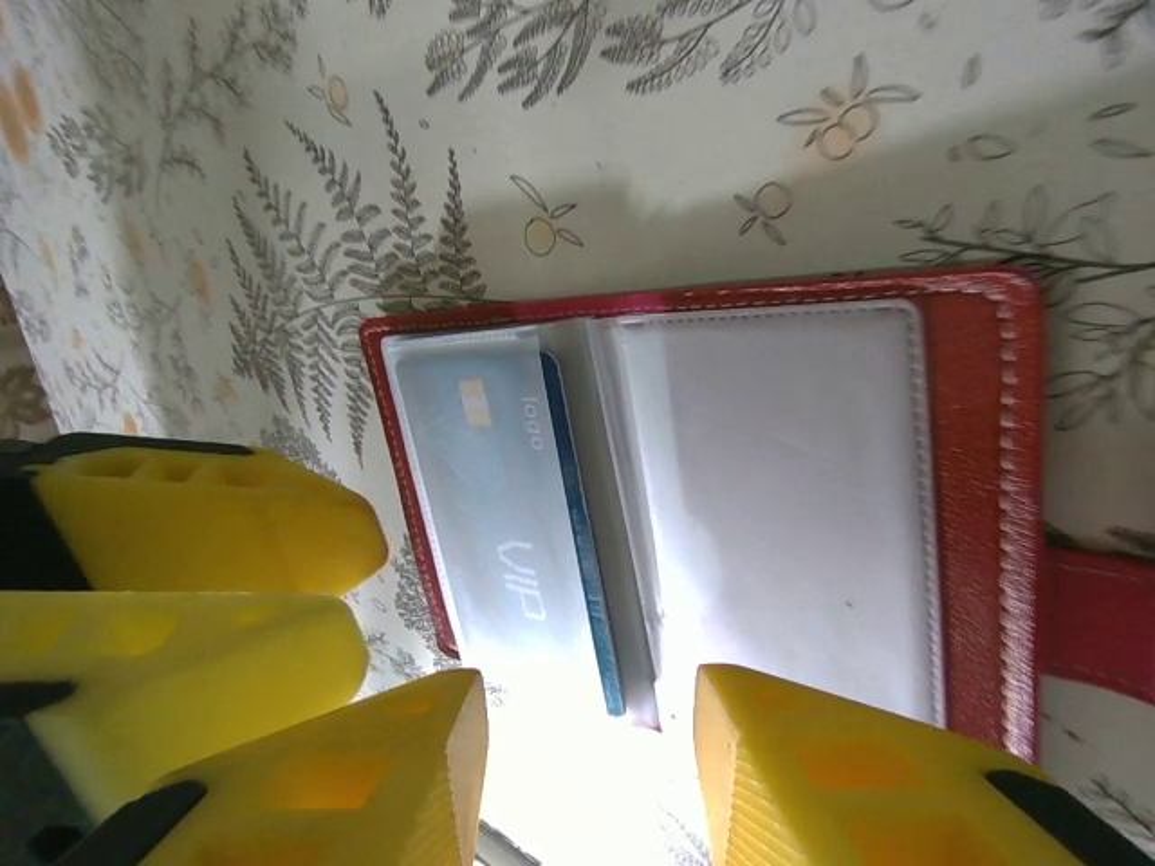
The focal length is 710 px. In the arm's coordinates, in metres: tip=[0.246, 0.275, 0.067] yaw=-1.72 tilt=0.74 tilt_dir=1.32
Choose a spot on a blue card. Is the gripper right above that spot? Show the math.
Blue card: at (498, 524)
Going straight down, the gripper lands at: (762, 560)
Gap right in the image: about -0.066 m
Gap up in the image: about -0.013 m, after correcting for the viewing angle (in raw pixels, the point is above the landing spot)
Image right, in the arm's axes = (cos(yaw), sin(yaw)) = (cos(-1.72), sin(-1.72)) = (-0.149, -0.989)
Image up, in the arm's axes = (-sin(yaw), cos(yaw)) = (0.989, -0.149)
Move = gap right * image right + gap up * image up = -0.066 * (-0.149, -0.989) + (-0.013) * (0.989, -0.149) = (-0.003, 0.067) m
Target = tip + move = (0.246, 0.275) + (-0.003, 0.067) = (0.243, 0.342) m
Length of the move = sqrt((-0.003)^2 + 0.067^2) = 0.067 m
Lined up (within 0.02 m)? 0.067 >= 0.02, so no
